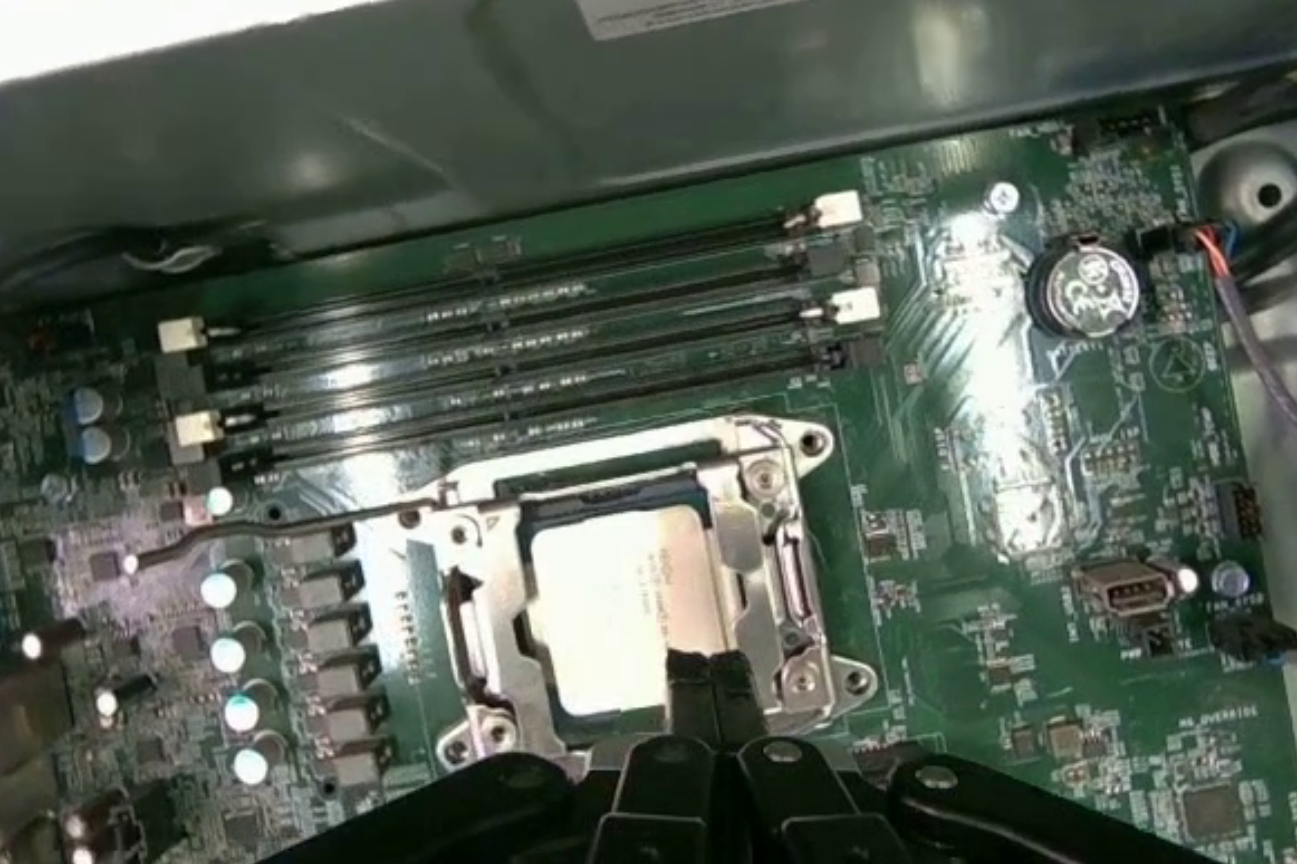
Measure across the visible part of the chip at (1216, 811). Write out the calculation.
Physical size ≈ 1.4 cm
Opposite edges: (1183, 818), (1242, 806)
Size in pixels = sqrt((1242 - 1183)^2 + (818 - 806)^2) = 60 px
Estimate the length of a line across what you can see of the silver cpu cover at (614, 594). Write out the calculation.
Physical size ≈ 8.2 cm
Opposite edges: (446, 619), (811, 567)
Size in pixels = sqrt((811 - 446)^2 + (619 - 567)^2) = 369 px
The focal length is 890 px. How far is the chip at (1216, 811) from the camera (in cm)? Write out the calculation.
Distance = focal length * physical size / size in pixels = 890 * 1.4 / 60 = 20.8 cm
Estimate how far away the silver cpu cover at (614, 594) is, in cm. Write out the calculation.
Distance = focal length * physical size / size in pixels = 890 * 8.2 / 369 = 19.8 cm
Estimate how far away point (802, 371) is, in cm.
20.0
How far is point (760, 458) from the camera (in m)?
0.196
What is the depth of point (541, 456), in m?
0.203
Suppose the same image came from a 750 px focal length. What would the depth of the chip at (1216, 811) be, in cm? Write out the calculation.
Distance = focal length * physical size / size in pixels = 750 * 1.4 / 60 = 17.5 cm
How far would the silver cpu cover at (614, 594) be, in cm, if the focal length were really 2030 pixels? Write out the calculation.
Distance = focal length * physical size / size in pixels = 2030 * 8.2 / 369 = 45.1 cm
